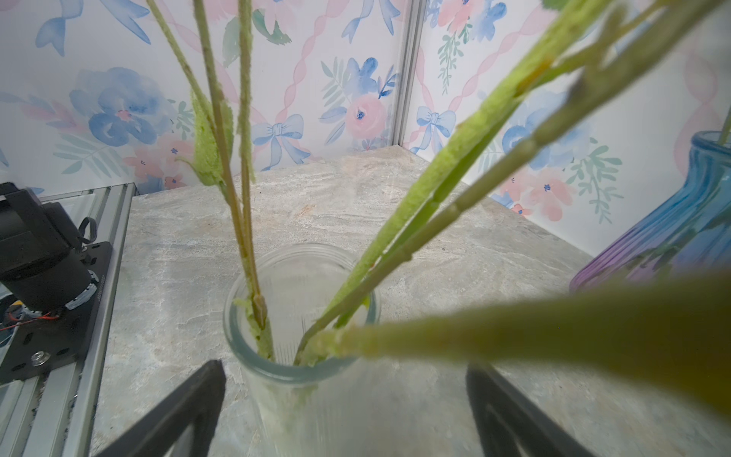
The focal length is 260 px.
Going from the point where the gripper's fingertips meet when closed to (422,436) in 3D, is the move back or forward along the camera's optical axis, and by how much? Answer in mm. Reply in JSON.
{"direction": "forward", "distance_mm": 148}

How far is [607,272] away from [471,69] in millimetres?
477

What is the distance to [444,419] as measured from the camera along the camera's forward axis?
254 millimetres

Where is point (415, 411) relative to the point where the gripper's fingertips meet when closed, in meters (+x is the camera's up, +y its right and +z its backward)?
(-0.123, 0.071, -0.164)

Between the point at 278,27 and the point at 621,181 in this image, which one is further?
the point at 278,27

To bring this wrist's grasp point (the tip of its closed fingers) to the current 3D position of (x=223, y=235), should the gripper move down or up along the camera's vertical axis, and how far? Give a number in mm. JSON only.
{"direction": "up", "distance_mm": 38}

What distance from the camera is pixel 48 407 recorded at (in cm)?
25.0

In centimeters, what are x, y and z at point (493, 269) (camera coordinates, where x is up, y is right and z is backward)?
(-6.3, 23.8, -41.3)

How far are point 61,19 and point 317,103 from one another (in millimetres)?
466

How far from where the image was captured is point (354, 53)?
0.66 meters

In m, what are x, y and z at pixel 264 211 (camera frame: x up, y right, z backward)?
(0.030, -0.163, -0.510)

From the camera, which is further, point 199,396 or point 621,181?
point 621,181

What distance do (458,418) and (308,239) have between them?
12.23 inches

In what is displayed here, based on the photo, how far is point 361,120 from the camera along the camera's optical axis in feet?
2.53

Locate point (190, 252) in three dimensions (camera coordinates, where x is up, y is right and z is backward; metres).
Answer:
(-0.037, -0.251, -0.416)

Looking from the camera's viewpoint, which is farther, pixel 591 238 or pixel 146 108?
pixel 146 108

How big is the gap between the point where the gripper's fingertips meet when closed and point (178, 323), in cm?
31.5

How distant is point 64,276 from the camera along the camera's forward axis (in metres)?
0.31

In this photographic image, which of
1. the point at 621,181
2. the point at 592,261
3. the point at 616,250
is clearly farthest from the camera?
the point at 621,181

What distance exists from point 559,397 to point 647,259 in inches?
7.24

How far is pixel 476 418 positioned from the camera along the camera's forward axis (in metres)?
0.09

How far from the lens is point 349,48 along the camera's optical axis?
2.124 ft

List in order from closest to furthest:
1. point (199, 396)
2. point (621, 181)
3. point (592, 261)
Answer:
point (199, 396), point (592, 261), point (621, 181)

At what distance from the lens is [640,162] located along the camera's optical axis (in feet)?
1.30

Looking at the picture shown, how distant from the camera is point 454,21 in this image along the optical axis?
1.965 feet

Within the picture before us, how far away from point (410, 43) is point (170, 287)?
0.77 meters

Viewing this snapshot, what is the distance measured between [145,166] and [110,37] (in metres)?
0.23
